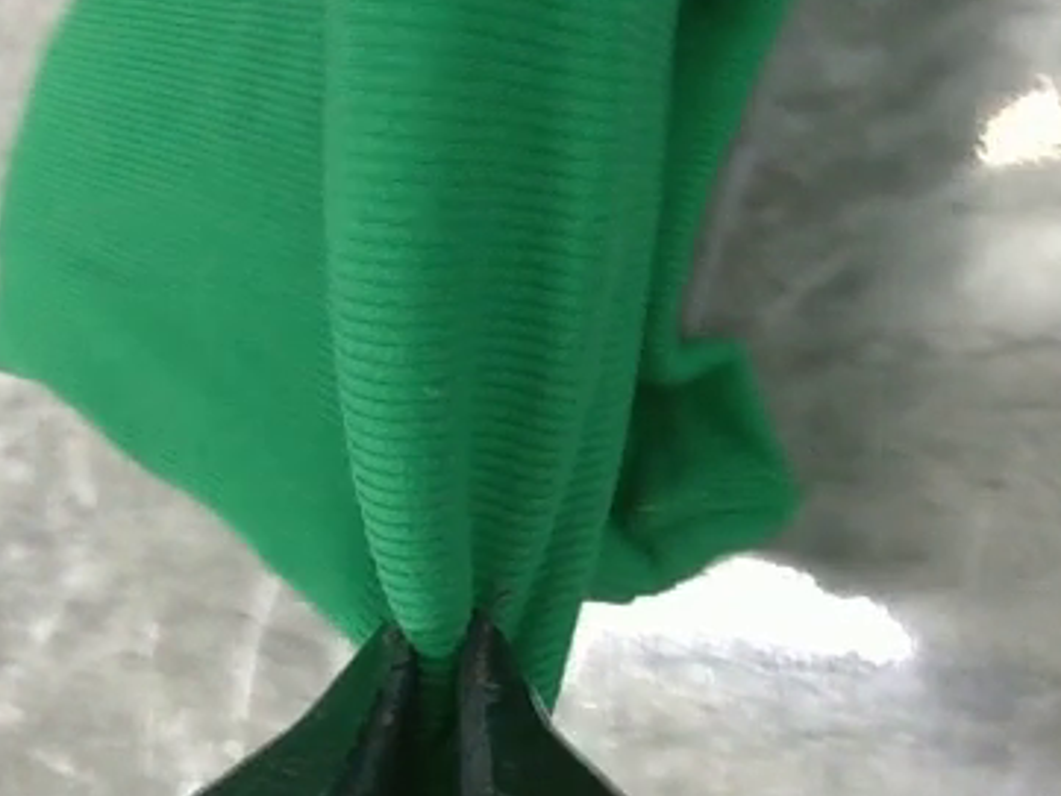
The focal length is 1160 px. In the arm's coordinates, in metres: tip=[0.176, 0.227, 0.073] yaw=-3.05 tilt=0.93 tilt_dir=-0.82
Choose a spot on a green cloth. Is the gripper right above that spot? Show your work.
Green cloth: at (395, 80)
Spot straight below the gripper: (650, 582)
Offset right in the image ≈ 0.006 m (measured parallel to the ground, though from here the point appears left of the landing spot)
Offset up in the image ≈ 0.069 m
Image right, in the arm's axes = (cos(yaw), sin(yaw)) = (cos(-3.05), sin(-3.05)) = (-0.996, -0.091)
Image up, in the arm's axes = (-sin(yaw), cos(yaw)) = (0.091, -0.996)
Move = offset right · image right + offset up · image up = 0.006 · (-0.996, -0.091) + 0.069 · (0.091, -0.996) = (0.000, -0.069) m
New position = tip + move = (0.176, 0.227) + (0.000, -0.069) = (0.176, 0.158) m
Distance to move = √(0.000² + (-0.069)²) = 0.069 m
Lined up (within 0.02 m)? 0.069 ≥ 0.02, so no
